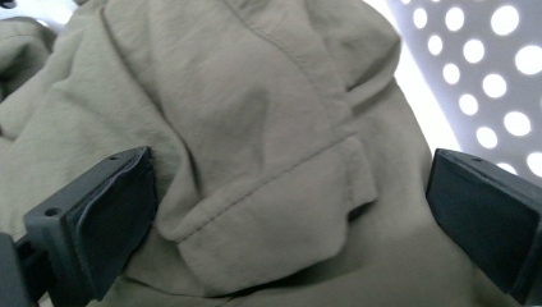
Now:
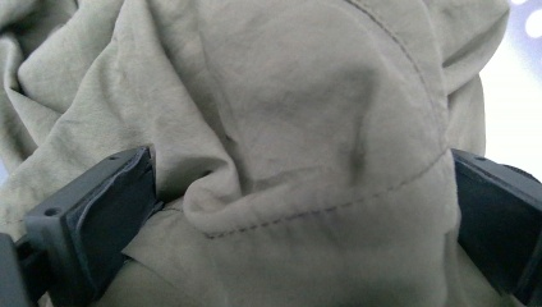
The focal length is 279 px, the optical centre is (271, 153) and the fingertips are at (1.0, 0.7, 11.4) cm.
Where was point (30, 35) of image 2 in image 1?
[12, 82]
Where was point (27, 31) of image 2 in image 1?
[11, 79]
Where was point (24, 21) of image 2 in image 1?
[7, 72]
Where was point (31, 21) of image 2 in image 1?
[12, 72]
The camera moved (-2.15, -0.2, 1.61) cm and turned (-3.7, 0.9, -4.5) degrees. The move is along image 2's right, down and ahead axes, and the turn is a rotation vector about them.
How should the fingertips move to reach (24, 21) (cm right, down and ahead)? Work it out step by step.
Same point in image 1: (7, 72)
Lens distortion: small, but there's too little parallax to triangulate reliably
Estimated depth ~ 12.5 cm
Right of the camera = (x - centre x) * depth / focal length = (24 - 271) * 12.5 / 279 = -11.1 cm
Down from the camera = (y - centre y) * depth / focal length = (21 - 153) * 12.5 / 279 = -5.9 cm
From the fingertips = (right, down, depth) - fingertips = (-11.1, -5.9, 12.5) - (1.0, 0.7, 11.4) = (-12.1, -6.6, 1.1) cm
If I closed now, would that point be between the fingertips? no
